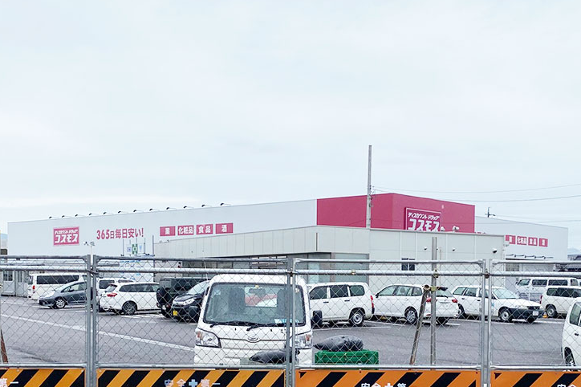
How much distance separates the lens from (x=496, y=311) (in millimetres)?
25650

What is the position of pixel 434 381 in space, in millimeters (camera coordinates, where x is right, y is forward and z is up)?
(1487, 7048, -1944)

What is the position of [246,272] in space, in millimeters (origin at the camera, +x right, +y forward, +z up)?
(-430, 7031, -792)

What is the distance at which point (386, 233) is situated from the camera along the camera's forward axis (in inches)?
1479

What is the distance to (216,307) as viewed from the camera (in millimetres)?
8878

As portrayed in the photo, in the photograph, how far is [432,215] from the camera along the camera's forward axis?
161 ft

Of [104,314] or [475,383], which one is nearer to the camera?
[475,383]

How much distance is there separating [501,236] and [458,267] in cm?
854

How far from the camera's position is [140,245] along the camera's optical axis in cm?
5970

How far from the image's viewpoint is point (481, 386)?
6.99 meters

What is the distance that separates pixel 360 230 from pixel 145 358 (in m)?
24.4

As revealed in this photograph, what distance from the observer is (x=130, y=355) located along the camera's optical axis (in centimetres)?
1348

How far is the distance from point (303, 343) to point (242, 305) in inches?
35.3

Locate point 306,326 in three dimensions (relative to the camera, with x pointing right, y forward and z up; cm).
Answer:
(20, 835, -159)

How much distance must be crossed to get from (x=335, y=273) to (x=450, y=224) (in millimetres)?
45178

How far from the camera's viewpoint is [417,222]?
156 ft

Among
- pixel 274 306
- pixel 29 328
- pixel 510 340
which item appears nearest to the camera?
pixel 274 306

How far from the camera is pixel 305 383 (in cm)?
712

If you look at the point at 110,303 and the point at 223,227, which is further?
the point at 223,227

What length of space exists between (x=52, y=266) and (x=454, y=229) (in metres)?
44.5

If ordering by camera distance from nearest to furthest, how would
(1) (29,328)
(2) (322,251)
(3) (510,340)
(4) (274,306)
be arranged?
(4) (274,306)
(3) (510,340)
(1) (29,328)
(2) (322,251)

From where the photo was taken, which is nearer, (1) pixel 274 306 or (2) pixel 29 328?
(1) pixel 274 306

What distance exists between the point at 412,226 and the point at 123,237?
85.8ft
